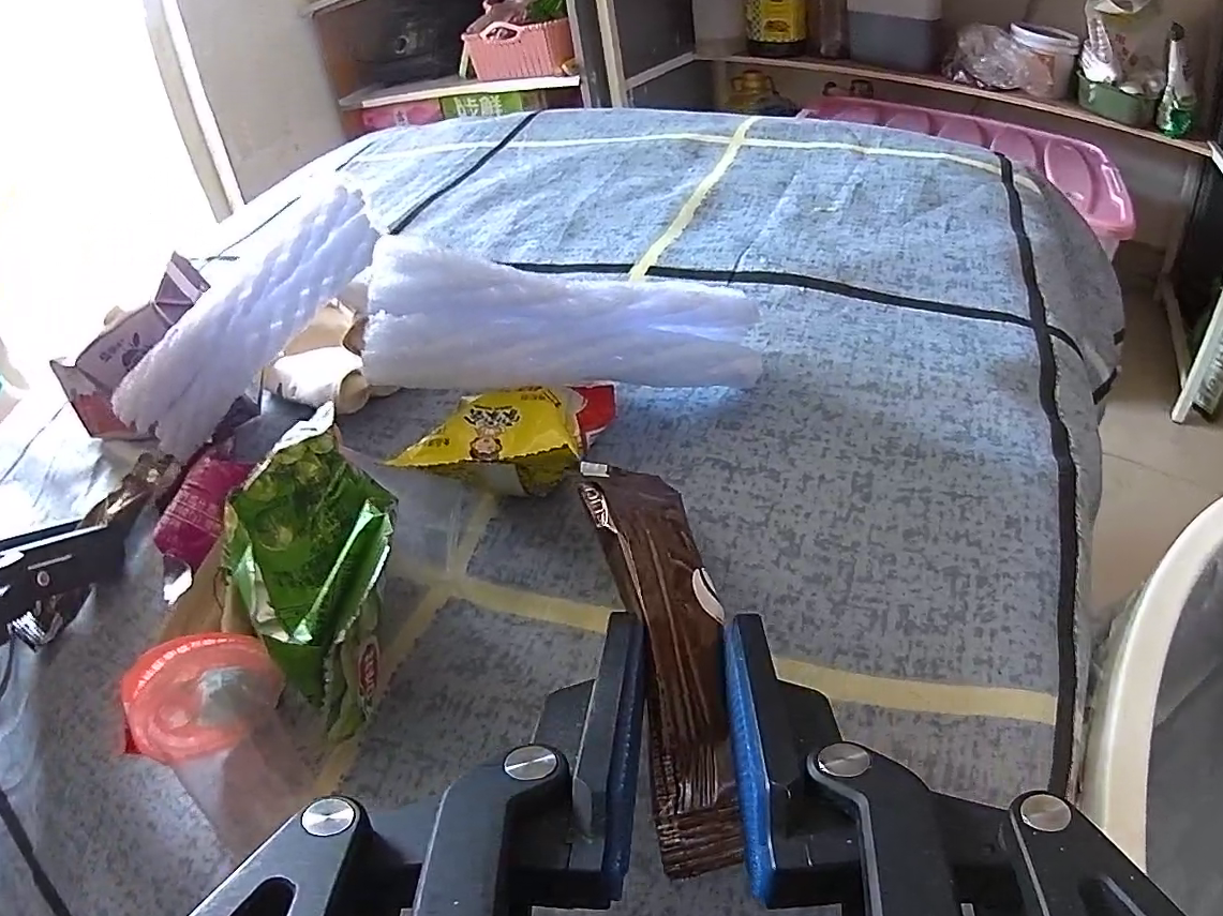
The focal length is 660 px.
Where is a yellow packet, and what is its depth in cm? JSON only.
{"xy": [501, 438], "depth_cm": 16.5}
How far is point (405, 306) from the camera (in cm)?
15.1
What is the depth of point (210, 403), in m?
0.175
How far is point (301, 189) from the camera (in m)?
0.432
